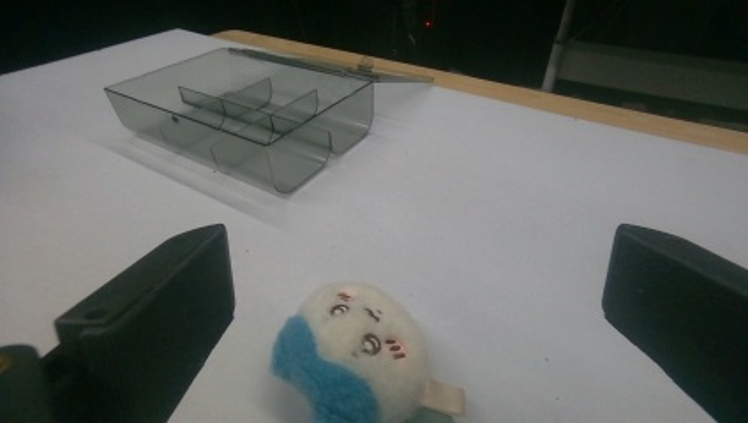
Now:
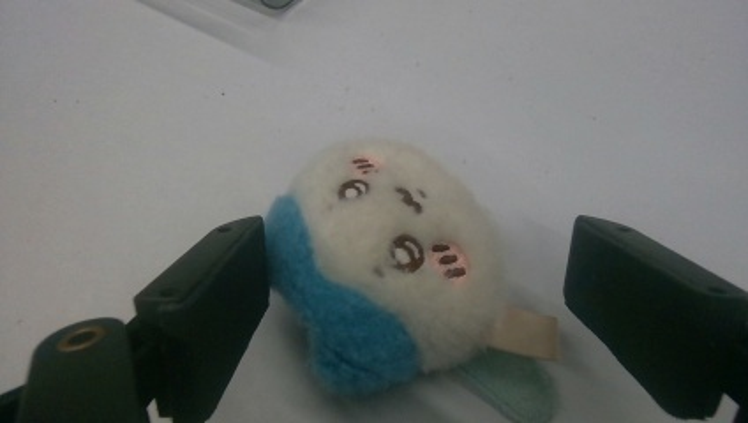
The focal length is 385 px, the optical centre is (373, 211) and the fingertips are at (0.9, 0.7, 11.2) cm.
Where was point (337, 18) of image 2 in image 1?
[327, 198]
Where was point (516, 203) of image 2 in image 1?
[443, 321]
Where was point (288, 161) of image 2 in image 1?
[291, 297]
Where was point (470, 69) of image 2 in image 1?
[415, 233]
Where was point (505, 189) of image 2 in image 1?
[436, 312]
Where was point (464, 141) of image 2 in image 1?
[410, 282]
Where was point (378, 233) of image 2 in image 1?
[354, 332]
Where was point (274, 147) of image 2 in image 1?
[282, 287]
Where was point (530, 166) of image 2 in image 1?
[453, 297]
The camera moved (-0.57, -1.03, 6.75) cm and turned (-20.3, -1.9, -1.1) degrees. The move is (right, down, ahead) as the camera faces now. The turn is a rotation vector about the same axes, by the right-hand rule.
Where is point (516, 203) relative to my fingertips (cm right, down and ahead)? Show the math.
In image 1: (443, 321)
Lens distortion: small
With the camera's turn undone = (443, 321) rotated by (20.3, 1.9, 1.1) degrees = (453, 183)
Shift in x = 453 - 516 = -63 px
Pixels from centre = 453 - 373 = 80 px
Depth = (focal length * move right - pixels from centre * move ahead) / shift = (385 * (-0.57) - 80 * 6.75) / (-63) = (-219.45 - 540) / (-63) = -759.45 / (-63) = 12.1 cm
Right of the camera = (x - centre x) * depth / focal length = (516 - 373) * 12.1 / 385 = 4.5 cm
Down from the camera = (y - centre y) * depth / focal length = (203 - 211) * 12.1 / 385 = -0.3 cm
Offset = (right, down, depth) - fingertips = (4.5, -0.3, 12.1) - (0.9, 0.7, 11.2) = (3.6, -1.0, 0.9) cm
Between the fingers? maybe
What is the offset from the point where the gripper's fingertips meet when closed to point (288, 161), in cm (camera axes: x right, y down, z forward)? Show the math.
In image 1: (291, 297)
Lens distortion: small
With the camera's turn undone = (291, 297) rotated by (20.3, 1.9, 1.1) degrees = (305, 157)
Shift in x = 305 - 288 = 17 px
Pixels from centre = 305 - 373 = -68 px
Depth = (focal length * move right - pixels from centre * move ahead) / shift = (385 * (-0.57) - (-68) * 6.75) / 17 = (-219.45 - (-459)) / 17 = 239.55 / 17 = 14.1 cm
Right of the camera = (x - centre x) * depth / focal length = (288 - 373) * 14.1 / 385 = -3.1 cm
Down from the camera = (y - centre y) * depth / focal length = (161 - 211) * 14.1 / 385 = -1.8 cm
Offset = (right, down, depth) - fingertips = (-3.1, -1.8, 14.1) - (0.9, 0.7, 11.2) = (-4.0, -2.5, 2.9) cm
Between the fingers? no
